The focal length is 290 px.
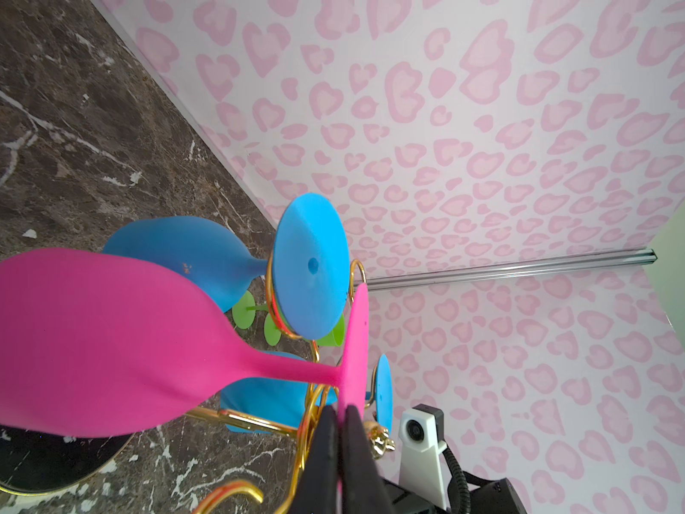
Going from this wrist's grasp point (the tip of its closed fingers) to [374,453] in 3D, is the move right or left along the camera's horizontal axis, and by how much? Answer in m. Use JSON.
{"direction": "right", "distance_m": 0.033}

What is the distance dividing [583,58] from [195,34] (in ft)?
1.951

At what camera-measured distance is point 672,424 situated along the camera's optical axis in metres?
0.663

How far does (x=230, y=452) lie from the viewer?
19.82 inches

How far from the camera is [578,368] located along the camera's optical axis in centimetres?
75.9

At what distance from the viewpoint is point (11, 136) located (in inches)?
10.87

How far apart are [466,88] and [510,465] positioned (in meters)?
0.803

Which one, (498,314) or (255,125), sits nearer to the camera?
(255,125)

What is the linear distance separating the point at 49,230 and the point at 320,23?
417 millimetres

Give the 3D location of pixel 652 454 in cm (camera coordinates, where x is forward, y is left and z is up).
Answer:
(65.1, -68.7, -40.8)

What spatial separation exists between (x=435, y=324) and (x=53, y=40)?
3.167 ft

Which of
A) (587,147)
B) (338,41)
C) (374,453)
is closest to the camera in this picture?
(374,453)

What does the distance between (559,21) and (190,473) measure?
2.665 feet

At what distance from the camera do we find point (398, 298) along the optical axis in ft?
3.262

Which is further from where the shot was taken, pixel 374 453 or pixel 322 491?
pixel 374 453

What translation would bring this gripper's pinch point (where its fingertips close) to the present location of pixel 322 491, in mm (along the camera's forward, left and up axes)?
(-33, 1, 4)

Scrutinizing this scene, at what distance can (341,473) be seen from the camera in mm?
72

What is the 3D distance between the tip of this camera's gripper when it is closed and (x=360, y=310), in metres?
0.046

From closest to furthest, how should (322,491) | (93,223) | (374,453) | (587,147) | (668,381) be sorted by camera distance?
(322,491)
(374,453)
(93,223)
(587,147)
(668,381)

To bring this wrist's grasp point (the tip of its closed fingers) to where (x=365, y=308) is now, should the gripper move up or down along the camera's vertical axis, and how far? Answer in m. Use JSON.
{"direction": "up", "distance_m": 0.028}

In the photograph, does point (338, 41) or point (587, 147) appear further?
point (587, 147)

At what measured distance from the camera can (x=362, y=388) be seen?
0.384 ft

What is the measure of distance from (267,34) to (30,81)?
0.946 feet

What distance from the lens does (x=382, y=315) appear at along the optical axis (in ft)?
3.230

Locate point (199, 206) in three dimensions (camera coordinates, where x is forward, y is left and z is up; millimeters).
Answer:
(500, 252, 83)

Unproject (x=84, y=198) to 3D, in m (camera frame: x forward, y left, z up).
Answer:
(0.332, 0.304, 0.064)

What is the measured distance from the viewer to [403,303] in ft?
3.224
